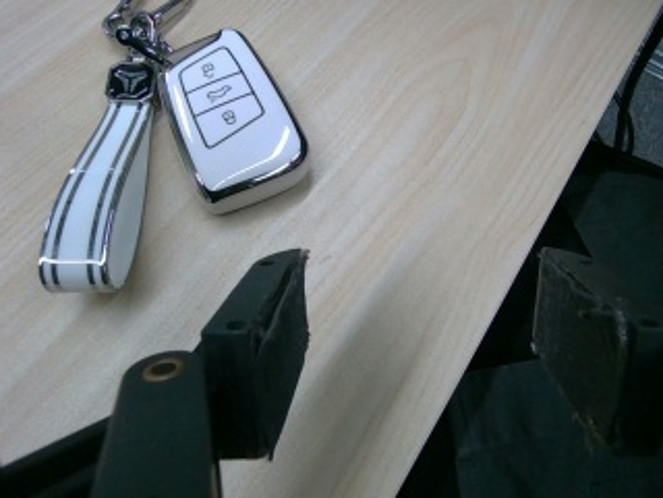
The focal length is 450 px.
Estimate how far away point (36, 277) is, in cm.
13.9
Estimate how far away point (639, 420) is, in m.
0.070
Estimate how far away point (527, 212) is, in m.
0.170
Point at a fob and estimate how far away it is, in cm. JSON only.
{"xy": [239, 135], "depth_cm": 14.9}
